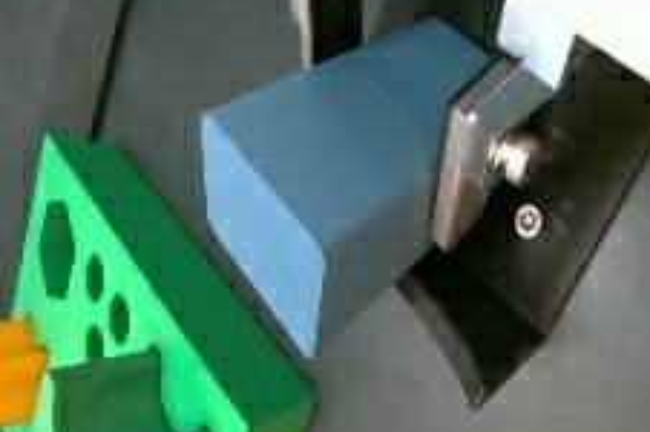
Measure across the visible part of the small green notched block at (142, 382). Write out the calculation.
Physical size: about 12.0 cm
Edges: (48, 372), (314, 401)
Size in the image = sqrt((314 - 48)^2 + (401 - 372)^2) = 268 px
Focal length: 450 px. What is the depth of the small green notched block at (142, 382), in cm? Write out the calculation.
Distance from the camera = focal length * physical size / size in the image = 450 * 12.0 / 268 = 20.1 cm
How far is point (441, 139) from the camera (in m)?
0.130
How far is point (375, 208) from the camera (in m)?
0.111
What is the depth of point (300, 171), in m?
0.117
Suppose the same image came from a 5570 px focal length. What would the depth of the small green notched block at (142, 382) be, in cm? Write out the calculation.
Distance from the camera = focal length * physical size / size in the image = 5570 * 12.0 / 268 = 249.4 cm
